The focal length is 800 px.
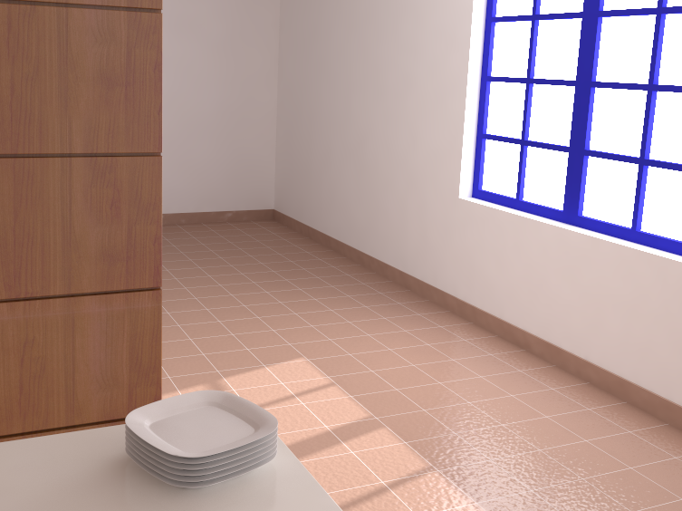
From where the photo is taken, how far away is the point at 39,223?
7.15 feet

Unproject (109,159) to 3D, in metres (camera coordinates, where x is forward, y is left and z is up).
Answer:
(2.22, 0.65, 0.27)

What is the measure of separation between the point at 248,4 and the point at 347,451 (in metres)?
4.99

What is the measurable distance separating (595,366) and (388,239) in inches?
81.3

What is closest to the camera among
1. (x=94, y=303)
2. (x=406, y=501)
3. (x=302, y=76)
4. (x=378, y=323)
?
(x=94, y=303)

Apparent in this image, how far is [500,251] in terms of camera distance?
4.55 meters

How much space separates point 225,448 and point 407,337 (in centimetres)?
326

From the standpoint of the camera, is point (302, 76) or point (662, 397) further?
point (302, 76)

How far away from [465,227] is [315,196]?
217cm

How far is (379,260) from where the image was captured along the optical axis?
581 cm

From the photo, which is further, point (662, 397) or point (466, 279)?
point (466, 279)

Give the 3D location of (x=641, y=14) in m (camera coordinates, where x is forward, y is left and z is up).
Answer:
(3.66, -1.37, 1.10)

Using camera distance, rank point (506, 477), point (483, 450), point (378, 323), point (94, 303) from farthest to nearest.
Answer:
point (378, 323) → point (483, 450) → point (506, 477) → point (94, 303)

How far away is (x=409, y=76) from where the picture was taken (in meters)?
5.28

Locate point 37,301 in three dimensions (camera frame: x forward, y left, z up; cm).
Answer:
(223, 85, -13)

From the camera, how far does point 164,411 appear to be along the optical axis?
1417mm

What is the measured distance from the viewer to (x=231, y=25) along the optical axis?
7.03 meters

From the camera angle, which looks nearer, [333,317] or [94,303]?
[94,303]

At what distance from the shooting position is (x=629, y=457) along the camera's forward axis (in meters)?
3.25

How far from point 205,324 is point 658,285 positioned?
7.80 feet

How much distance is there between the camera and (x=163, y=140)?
7.00 meters

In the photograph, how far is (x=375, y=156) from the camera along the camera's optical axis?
577 centimetres

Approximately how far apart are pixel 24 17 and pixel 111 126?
0.36 meters
